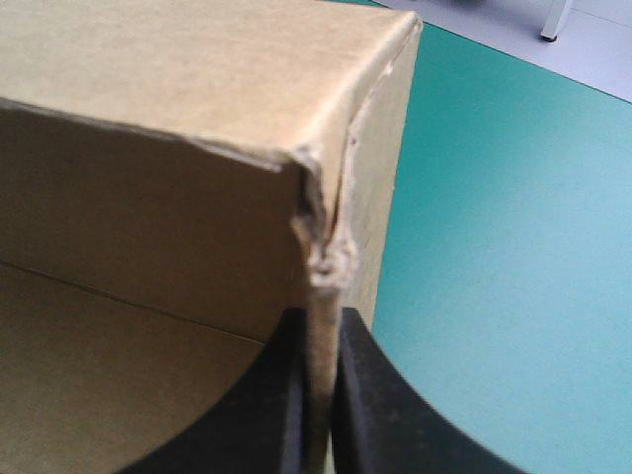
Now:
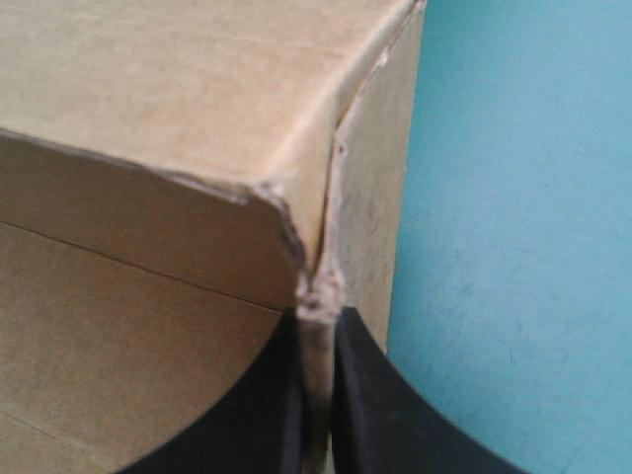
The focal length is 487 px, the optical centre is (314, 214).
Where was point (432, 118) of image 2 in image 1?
[438, 319]
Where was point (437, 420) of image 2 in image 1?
on the gripper
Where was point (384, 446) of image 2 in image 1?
on the gripper
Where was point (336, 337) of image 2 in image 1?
on the gripper
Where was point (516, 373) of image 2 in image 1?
out of view
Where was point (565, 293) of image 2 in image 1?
out of view
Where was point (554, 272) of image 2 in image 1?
out of view
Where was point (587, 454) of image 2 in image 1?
out of view
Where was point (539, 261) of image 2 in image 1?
out of view
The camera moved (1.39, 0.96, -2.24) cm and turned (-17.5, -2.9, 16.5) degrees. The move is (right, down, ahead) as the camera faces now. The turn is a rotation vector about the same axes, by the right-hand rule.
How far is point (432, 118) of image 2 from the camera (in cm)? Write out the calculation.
Match in image 1: (438, 319)
Lens distortion: small
Without the rotation = (438, 319) rotated by (17.5, 2.9, -16.5) degrees = (467, 128)
Disparity in x = 467 − 432 = 35 px
Pixels from centre = 467 − 314 = 153 px
Depth = (focal length × move right − pixels from centre × move ahead) ÷ disparity = (487 × 1.39 − 153 × (-2.24)) ÷ 35 = (676.93 − (-342.72)) ÷ 35 = 1019.65 ÷ 35 = 29.1 cm
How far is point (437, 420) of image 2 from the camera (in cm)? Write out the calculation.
Match in image 1: it moves with the camera, so can't triangulate
Depth by eye ≈ 7.4 cm
